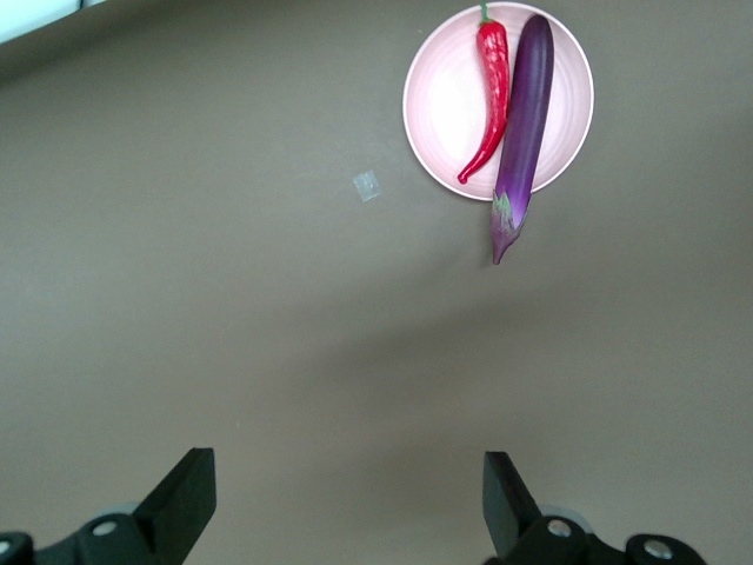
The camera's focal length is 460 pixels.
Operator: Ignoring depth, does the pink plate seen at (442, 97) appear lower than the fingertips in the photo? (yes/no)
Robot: No.
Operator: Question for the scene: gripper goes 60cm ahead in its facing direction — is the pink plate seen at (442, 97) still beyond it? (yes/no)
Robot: no
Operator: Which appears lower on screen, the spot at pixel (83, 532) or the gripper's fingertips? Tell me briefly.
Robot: In the image, the spot at pixel (83, 532) appears lower than the gripper's fingertips.
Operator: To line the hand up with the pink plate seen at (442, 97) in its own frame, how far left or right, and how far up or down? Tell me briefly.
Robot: It's 7.8cm to the right and 24.0cm up.
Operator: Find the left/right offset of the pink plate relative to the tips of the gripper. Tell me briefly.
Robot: That's 7.8cm to the right.
